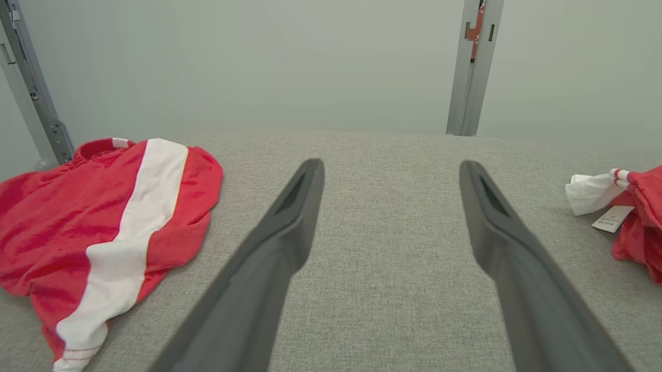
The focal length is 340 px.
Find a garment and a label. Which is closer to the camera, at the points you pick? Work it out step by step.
Garment: pixel (81, 230), depth ~ 26.3 cm
Label: pixel (609, 223), depth ~ 31.4 cm
Compare the depths: 26.3 < 31.4
Answer: garment
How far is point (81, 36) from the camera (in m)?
0.723
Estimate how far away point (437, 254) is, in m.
0.282
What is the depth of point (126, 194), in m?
0.294
